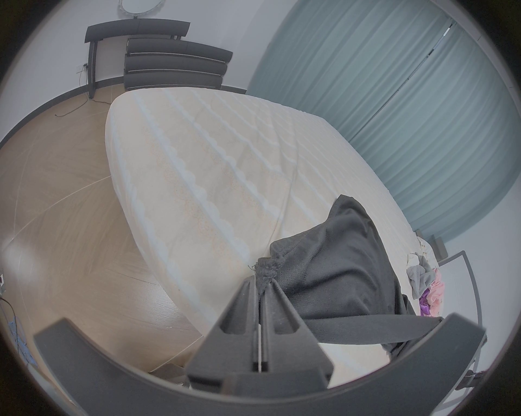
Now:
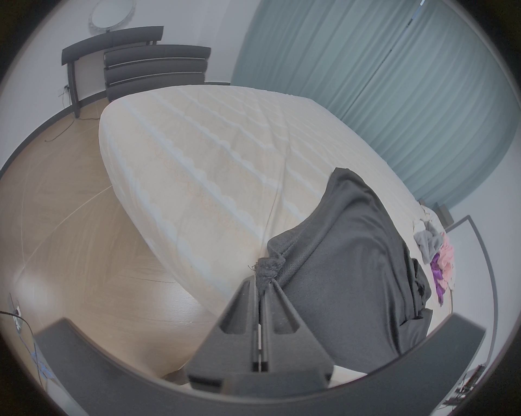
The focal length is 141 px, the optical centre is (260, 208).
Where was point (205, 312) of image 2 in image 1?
[186, 319]
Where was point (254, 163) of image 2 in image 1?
[258, 186]
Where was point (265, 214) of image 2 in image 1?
[262, 244]
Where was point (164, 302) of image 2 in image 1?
[147, 303]
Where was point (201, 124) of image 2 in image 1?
[210, 134]
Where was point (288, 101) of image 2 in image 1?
[300, 119]
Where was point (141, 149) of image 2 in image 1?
[143, 154]
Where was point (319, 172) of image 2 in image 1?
[322, 200]
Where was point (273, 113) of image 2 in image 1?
[284, 131]
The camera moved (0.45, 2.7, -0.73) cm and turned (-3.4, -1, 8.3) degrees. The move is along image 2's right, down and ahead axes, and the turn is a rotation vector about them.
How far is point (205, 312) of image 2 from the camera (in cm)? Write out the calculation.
Same point in image 1: (186, 319)
Lens distortion: too large to triangulate
Depth by eye ~ 41.0 cm
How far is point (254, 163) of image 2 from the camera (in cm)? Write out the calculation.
Same point in image 1: (258, 186)
Lens distortion: small
With the camera's turn undone = (258, 186) rotated by (3.4, 1, -8.3) degrees = (257, 178)
Shift in y = 178 - 163 = 15 px
Pixels from centre = 178 - 208 = -30 px
Depth = (focal length * move down - pixels from centre * move ahead) / shift = (141 * 2.7 - (-30) * (-0.73)) / 15 = (380.7 - 21.9) / 15 = 358.8 / 15 = 23.9 cm
